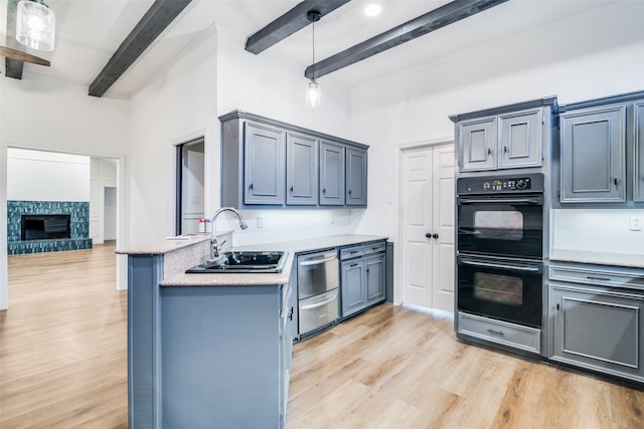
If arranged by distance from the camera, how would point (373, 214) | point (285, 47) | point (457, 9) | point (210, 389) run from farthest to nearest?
1. point (373, 214)
2. point (285, 47)
3. point (457, 9)
4. point (210, 389)

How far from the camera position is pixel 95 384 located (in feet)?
7.66

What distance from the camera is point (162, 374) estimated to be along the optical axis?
1.72 metres

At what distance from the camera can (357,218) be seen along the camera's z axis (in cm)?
470

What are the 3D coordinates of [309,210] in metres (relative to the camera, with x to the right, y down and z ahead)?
(-0.17, -0.05, 4.11)

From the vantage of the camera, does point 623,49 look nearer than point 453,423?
No

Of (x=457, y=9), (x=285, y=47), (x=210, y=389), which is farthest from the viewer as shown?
(x=285, y=47)

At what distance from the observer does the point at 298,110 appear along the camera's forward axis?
4.00m

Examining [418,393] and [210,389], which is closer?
[210,389]

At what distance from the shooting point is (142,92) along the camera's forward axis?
15.4 ft

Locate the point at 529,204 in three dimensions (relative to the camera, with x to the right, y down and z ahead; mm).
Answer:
(1775, -86, 2672)

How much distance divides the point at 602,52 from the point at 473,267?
2316 mm

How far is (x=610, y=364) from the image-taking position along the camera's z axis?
2.38m

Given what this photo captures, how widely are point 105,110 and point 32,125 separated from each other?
94 cm

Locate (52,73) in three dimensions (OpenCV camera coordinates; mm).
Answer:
(-3758, -1967, 4367)

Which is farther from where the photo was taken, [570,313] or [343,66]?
[343,66]

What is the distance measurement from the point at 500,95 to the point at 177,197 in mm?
3962

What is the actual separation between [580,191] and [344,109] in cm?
308

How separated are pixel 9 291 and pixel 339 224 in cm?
514

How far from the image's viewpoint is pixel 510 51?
3389 millimetres

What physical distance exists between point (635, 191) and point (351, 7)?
283 cm

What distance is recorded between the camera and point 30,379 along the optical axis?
2393 millimetres

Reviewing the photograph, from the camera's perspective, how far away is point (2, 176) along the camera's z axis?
4.02 meters
